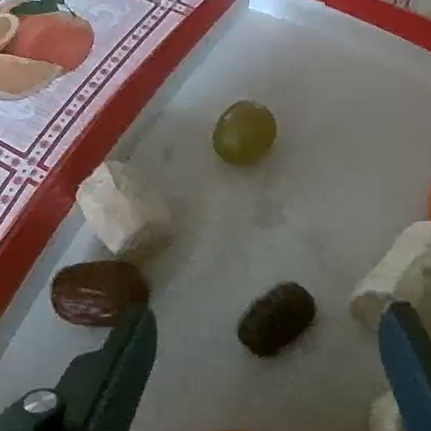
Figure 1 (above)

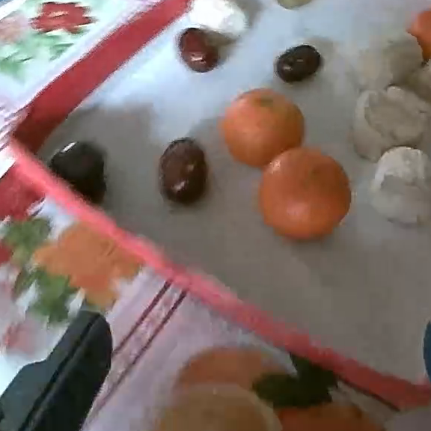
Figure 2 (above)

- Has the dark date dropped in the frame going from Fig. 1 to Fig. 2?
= no
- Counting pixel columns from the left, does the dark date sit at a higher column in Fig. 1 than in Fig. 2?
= yes
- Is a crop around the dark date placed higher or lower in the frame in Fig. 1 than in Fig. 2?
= lower
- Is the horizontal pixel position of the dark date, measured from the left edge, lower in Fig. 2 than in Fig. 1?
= yes
